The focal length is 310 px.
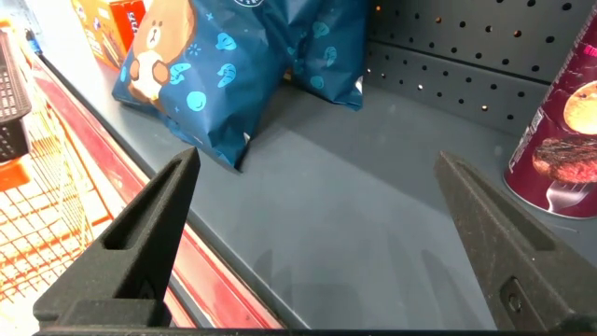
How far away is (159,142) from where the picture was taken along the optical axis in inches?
11.44

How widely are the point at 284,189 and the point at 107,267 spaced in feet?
0.57

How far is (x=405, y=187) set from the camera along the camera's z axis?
0.24 metres

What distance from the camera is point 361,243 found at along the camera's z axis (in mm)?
199

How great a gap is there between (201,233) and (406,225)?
0.463 ft

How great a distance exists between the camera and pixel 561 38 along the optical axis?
0.814 feet

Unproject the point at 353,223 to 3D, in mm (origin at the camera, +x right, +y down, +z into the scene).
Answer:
(39, 38, 212)

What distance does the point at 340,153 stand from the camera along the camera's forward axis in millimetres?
273

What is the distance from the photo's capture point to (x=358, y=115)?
0.33 meters

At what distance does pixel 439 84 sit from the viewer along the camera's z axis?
0.32m

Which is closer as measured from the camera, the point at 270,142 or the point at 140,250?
the point at 140,250

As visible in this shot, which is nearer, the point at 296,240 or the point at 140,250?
the point at 140,250

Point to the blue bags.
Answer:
(215, 75)

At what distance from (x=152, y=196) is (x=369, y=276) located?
0.14m

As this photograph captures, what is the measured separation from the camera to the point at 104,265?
0.07 m

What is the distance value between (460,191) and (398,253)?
101 mm

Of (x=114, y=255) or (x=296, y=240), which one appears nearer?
(x=114, y=255)

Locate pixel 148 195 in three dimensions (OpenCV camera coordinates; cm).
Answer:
(-4.6, 0.8, 9.4)
